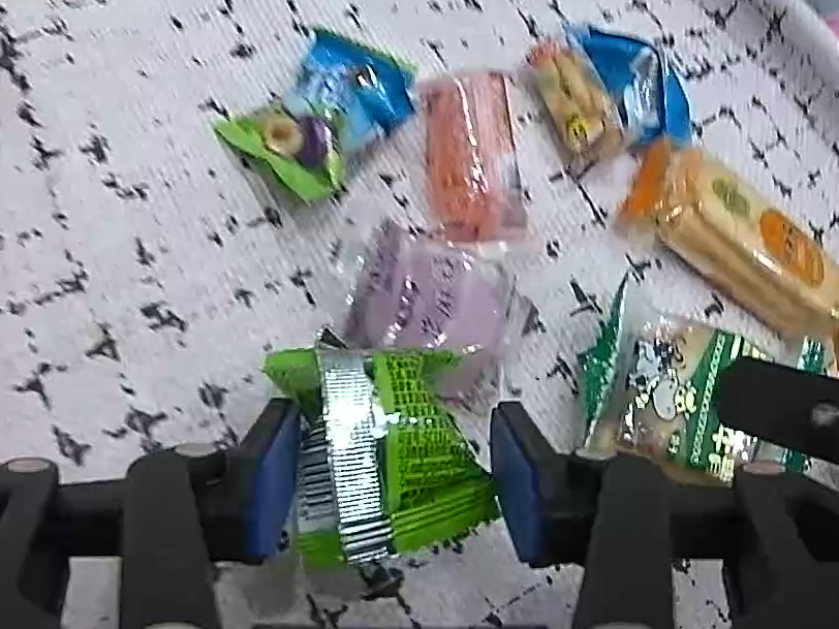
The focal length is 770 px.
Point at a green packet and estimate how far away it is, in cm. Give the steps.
Position in the image: (391, 476)
Edges: (364, 352), (402, 552)
Apparent span = √((402 − 364)² + (552 − 352)²) = 204 px
Actual span ≈ 3.8 cm
Distance from the camera = focal length × actual span ÷ apparent span = 770 × 3.8 ÷ 204 = 14.3 cm
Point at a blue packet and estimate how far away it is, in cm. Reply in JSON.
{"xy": [350, 94], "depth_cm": 23.0}
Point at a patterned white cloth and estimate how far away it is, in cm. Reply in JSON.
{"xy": [92, 285], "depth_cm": 19.9}
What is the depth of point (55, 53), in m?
0.232
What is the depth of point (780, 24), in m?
0.308
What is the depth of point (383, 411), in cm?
13.8
